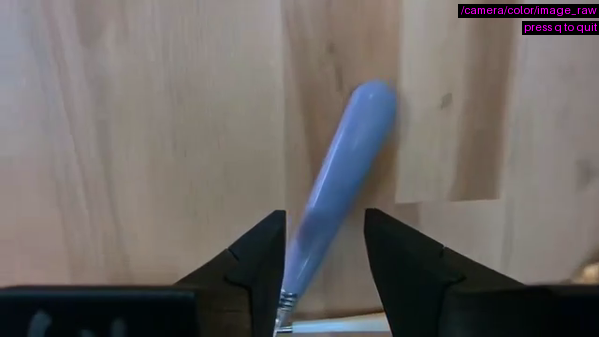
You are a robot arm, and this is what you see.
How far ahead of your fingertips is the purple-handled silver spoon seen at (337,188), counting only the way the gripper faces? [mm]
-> 9 millimeters
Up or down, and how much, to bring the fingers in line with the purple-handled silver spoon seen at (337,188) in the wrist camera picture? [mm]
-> up: 10 millimeters
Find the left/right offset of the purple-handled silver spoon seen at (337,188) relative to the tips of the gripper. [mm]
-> right: 3 millimeters
